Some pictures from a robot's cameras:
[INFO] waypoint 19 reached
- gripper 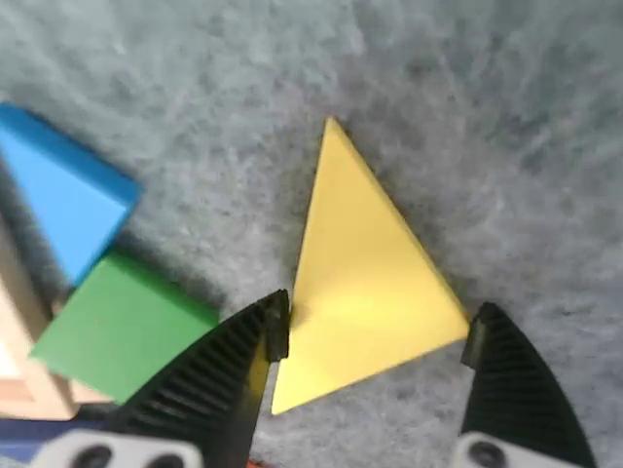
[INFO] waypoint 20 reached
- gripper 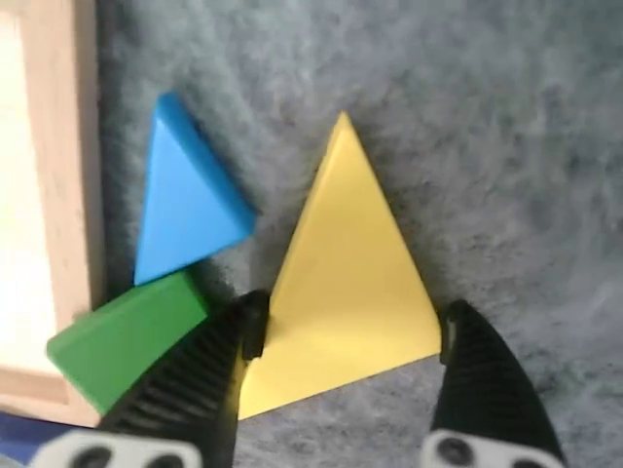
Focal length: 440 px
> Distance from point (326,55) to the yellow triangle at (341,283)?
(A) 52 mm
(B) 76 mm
A
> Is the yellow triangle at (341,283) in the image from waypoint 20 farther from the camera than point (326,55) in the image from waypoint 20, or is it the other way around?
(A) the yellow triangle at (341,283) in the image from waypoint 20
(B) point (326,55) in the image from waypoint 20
A
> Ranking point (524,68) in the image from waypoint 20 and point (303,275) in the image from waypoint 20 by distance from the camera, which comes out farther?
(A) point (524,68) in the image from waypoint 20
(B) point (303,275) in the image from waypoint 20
B
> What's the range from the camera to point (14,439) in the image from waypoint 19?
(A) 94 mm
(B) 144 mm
B
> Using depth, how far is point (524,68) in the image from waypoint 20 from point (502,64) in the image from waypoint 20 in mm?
4 mm.
